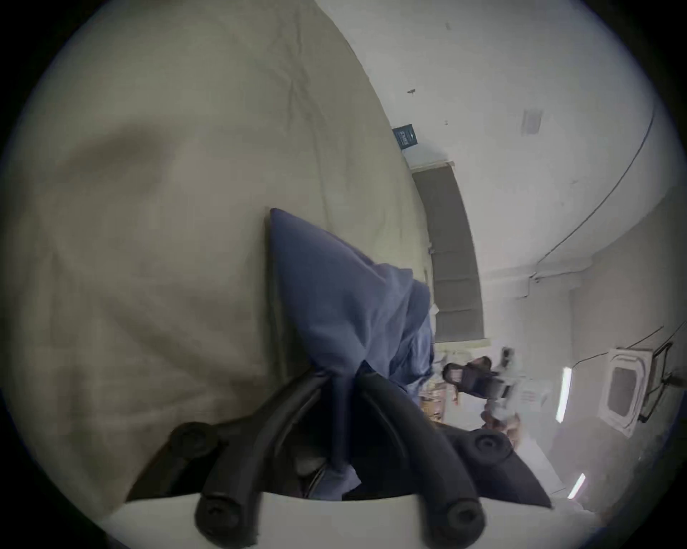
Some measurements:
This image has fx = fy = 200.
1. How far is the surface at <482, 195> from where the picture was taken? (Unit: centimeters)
151.4 centimeters.
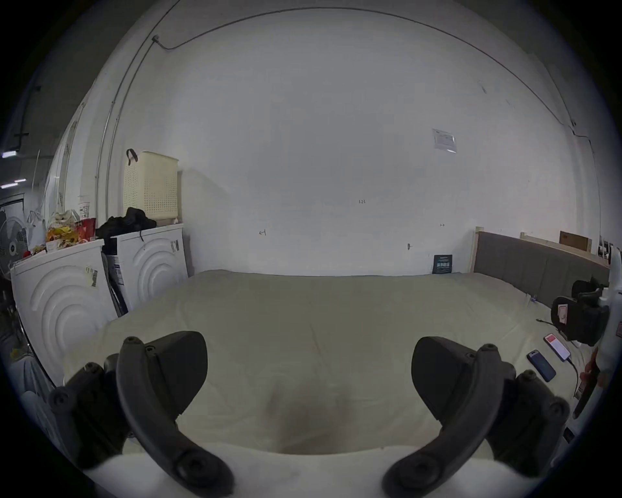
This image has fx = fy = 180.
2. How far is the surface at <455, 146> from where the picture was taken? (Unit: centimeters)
95.8 centimeters.
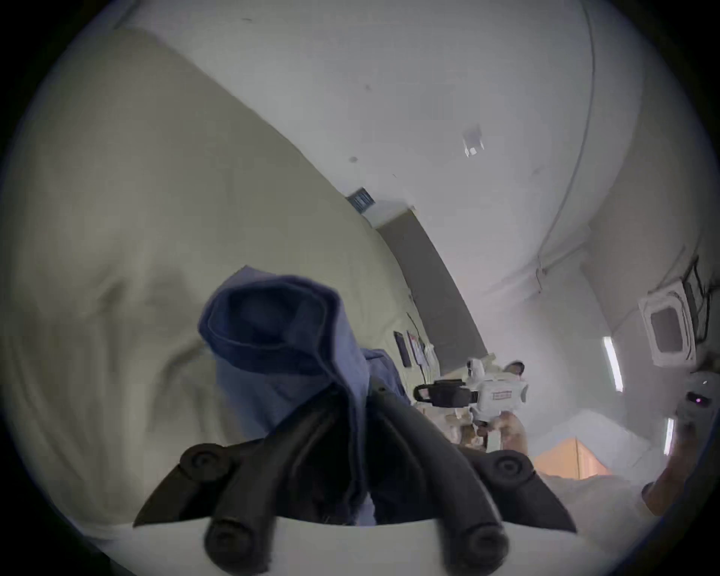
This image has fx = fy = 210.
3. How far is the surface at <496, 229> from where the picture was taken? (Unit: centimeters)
221.4 centimeters.
